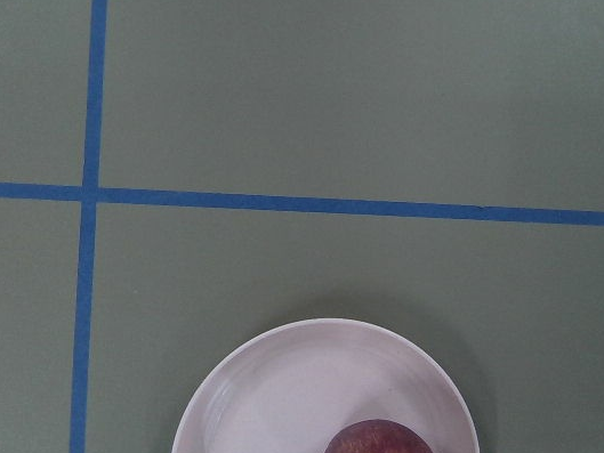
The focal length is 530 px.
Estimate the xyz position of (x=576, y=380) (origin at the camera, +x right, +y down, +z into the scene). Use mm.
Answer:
(196, 110, 367)

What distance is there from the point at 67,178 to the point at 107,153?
3.1 cm

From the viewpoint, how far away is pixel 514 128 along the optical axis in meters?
0.373

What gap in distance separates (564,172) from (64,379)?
375 mm

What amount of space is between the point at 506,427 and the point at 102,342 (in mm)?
286

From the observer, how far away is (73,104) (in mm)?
367

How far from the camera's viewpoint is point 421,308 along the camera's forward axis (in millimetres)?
367

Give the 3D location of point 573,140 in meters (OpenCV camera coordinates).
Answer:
(0.194, -0.061, 0.373)

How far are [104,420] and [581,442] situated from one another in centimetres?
33.4

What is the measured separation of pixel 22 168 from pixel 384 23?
266 millimetres

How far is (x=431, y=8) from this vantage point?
1.229 feet

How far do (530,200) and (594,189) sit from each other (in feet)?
0.157

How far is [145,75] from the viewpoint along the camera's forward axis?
0.369 metres

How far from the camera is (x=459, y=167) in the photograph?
0.371 m

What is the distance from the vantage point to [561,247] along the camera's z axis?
37.1 centimetres

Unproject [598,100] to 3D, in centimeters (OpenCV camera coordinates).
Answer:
(21.3, -9.0, 37.5)

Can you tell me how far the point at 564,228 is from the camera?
37.1 cm

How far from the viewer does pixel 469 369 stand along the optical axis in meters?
0.366
